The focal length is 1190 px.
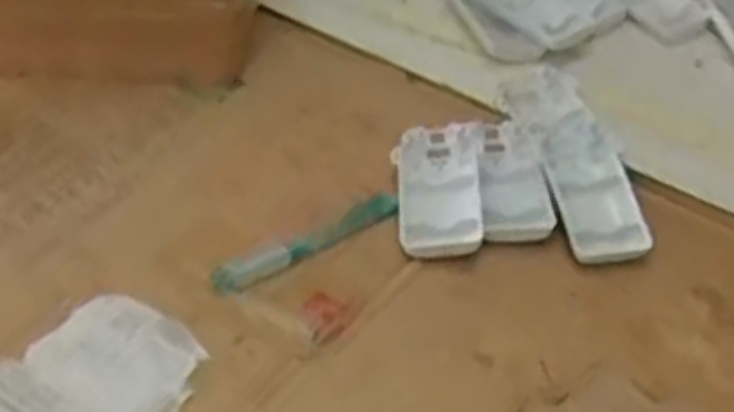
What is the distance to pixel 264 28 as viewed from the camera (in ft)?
2.620

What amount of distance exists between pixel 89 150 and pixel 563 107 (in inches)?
11.19

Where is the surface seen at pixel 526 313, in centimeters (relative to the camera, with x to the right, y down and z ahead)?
(8.4, 5.7, 62.8)

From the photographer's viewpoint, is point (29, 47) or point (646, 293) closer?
point (646, 293)

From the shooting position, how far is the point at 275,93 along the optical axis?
2.489ft

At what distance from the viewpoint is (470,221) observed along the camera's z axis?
657 millimetres

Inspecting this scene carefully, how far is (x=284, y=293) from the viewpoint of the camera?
616 mm

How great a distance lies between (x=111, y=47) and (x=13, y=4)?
0.208 feet

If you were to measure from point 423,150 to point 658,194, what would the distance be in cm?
14.0

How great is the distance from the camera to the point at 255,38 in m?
0.784

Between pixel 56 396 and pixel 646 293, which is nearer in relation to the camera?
pixel 56 396

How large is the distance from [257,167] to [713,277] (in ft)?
0.866

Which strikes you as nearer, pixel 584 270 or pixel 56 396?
pixel 56 396

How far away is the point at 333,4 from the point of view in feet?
2.732

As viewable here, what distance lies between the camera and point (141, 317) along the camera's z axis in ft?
1.955

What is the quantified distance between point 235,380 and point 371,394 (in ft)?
0.218

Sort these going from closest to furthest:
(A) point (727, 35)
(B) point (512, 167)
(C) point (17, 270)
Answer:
1. (C) point (17, 270)
2. (B) point (512, 167)
3. (A) point (727, 35)

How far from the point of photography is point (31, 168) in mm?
673

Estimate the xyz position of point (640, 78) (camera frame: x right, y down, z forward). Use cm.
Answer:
(17.7, -8.2, 78.5)

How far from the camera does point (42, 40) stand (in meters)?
0.728

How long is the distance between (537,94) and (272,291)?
23.0 centimetres

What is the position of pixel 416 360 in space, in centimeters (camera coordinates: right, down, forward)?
(2.5, 7.7, 59.5)

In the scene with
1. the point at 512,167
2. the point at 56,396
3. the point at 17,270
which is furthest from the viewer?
the point at 512,167
